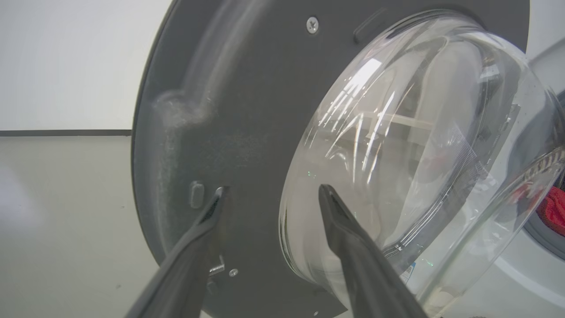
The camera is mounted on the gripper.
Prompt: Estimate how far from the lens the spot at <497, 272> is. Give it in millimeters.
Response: 411 millimeters

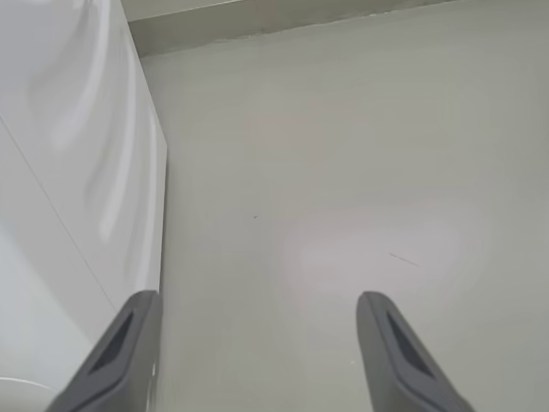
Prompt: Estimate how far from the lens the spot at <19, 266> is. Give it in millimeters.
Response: 290 millimeters

